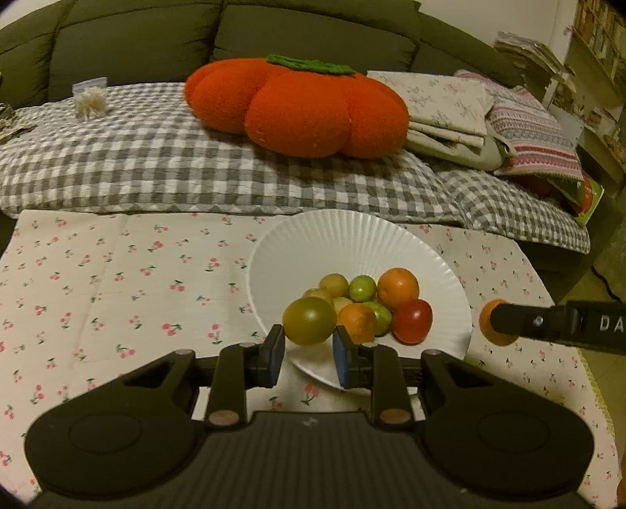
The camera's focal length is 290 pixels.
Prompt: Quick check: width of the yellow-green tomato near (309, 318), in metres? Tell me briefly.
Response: roughly 0.029 meters

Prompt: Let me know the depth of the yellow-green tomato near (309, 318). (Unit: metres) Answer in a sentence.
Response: It's 0.153 meters away.

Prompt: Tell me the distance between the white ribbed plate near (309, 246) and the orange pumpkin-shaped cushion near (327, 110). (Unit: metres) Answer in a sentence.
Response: The distance is about 0.172 meters.

